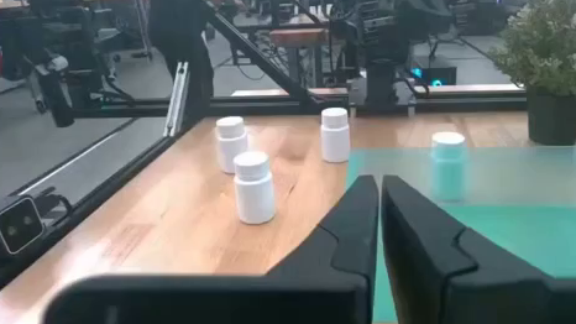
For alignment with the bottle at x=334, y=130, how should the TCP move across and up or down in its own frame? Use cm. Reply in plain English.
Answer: Shift 1.7 cm to the left and 13.4 cm down.
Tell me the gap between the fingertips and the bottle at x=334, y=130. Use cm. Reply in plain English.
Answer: My estimate: 44.1 cm.
